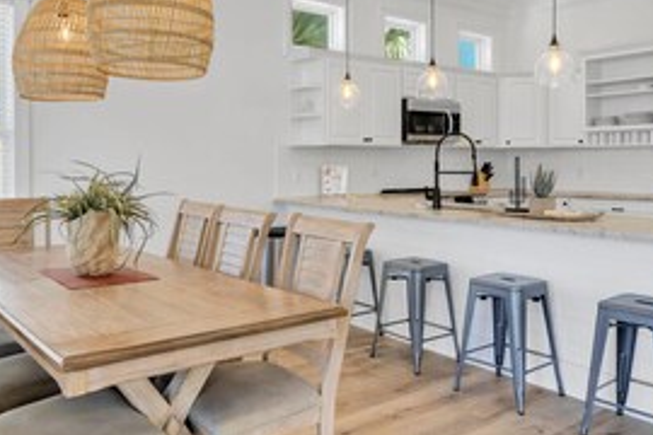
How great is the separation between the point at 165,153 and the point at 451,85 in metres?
3.06

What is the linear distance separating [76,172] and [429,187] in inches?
148

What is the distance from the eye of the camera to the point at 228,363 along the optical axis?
2572 millimetres

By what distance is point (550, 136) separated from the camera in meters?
6.75

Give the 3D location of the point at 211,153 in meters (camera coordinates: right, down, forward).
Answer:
(-0.91, -0.51, 5.06)

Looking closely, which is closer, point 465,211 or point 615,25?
point 465,211

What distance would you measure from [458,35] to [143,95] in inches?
146

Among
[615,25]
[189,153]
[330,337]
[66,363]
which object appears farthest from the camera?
[615,25]

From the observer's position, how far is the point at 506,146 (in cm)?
698

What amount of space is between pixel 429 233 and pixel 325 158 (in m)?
1.92

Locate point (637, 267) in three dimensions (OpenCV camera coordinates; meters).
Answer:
(1.47, 0.22, 3.20)

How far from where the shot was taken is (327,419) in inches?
91.3

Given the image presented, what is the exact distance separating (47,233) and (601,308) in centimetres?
279

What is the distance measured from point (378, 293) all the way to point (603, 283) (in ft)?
4.82

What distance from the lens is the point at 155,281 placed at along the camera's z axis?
101 inches

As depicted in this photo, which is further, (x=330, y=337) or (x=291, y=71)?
(x=291, y=71)

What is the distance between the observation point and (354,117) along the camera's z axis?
565 centimetres

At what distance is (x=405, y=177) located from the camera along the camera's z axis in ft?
21.7

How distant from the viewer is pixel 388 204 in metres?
4.57

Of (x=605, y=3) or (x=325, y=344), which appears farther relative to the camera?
(x=605, y=3)

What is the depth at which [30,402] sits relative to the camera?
2278mm

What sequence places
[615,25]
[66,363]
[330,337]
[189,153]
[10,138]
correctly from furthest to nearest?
[615,25], [189,153], [10,138], [330,337], [66,363]

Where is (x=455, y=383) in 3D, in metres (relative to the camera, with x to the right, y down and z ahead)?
(0.68, 0.86, 3.59)
